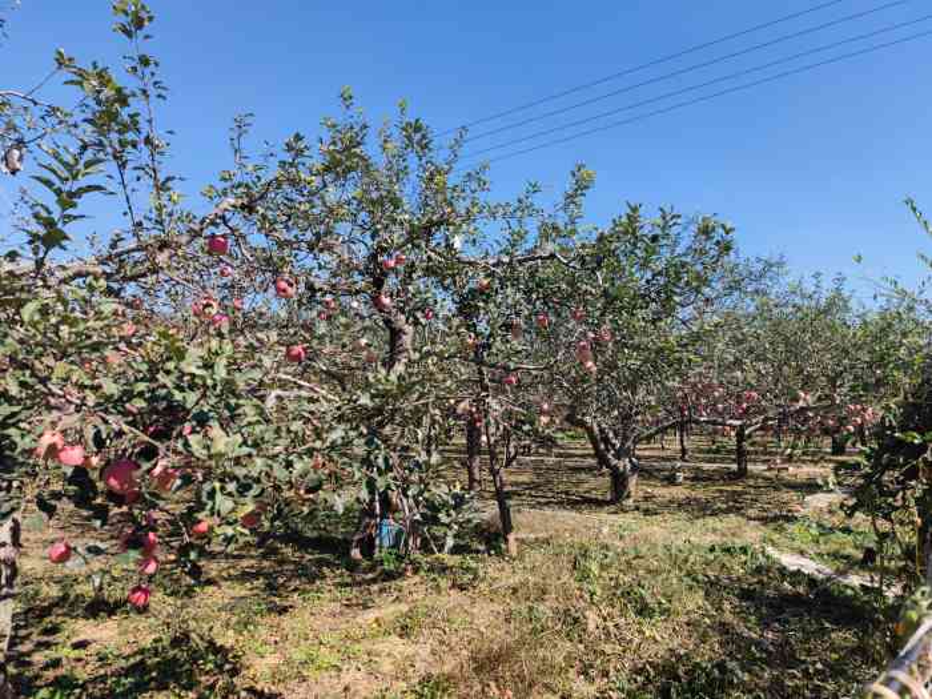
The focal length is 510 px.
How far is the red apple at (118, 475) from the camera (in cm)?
226.4
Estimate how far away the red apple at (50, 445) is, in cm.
212.9
